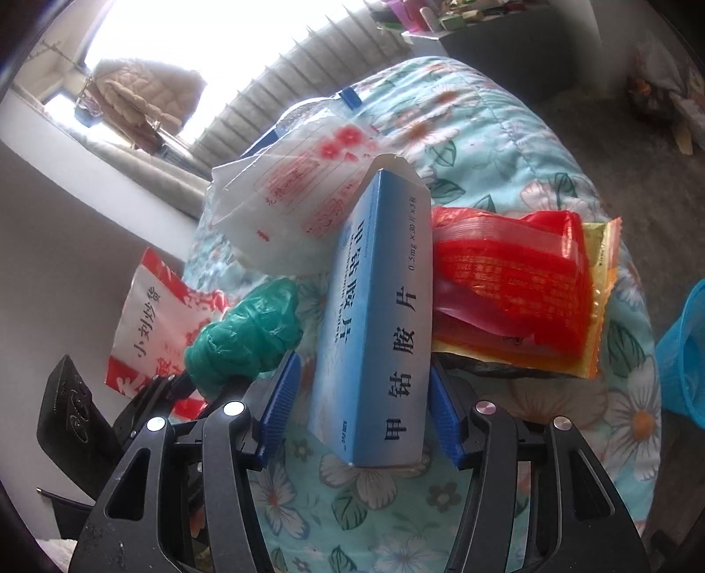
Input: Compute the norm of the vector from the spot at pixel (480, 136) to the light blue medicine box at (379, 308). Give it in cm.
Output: The Euclidean distance from the spot at pixel (480, 136) to the light blue medicine box at (379, 308) measures 20.5cm.
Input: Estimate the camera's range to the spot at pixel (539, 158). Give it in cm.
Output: The photo places the spot at pixel (539, 158) at a depth of 16.7cm.
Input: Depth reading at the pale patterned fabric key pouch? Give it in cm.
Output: The camera can't see the pale patterned fabric key pouch from here.
